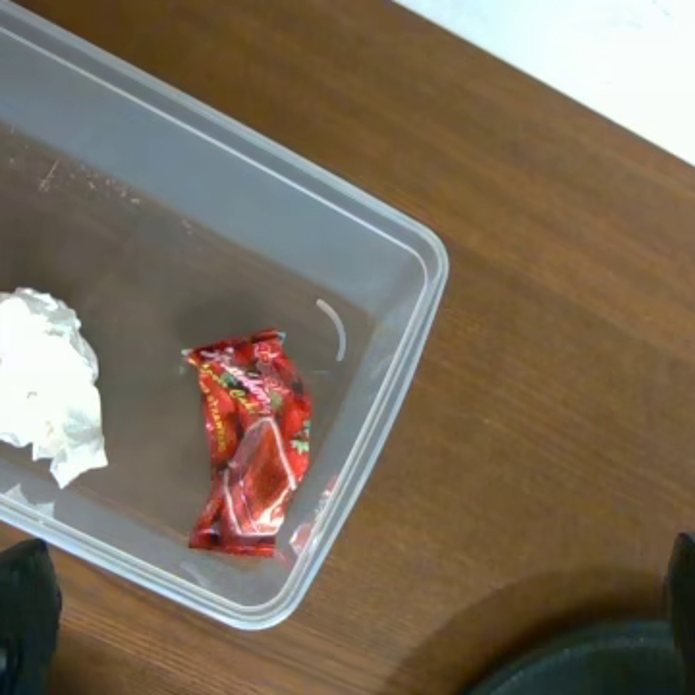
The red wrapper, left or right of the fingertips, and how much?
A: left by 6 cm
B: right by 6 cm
A
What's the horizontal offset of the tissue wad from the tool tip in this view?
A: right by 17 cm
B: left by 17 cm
B
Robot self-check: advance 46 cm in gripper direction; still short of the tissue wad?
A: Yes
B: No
B
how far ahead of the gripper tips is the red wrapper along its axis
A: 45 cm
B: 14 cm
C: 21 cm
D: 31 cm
C
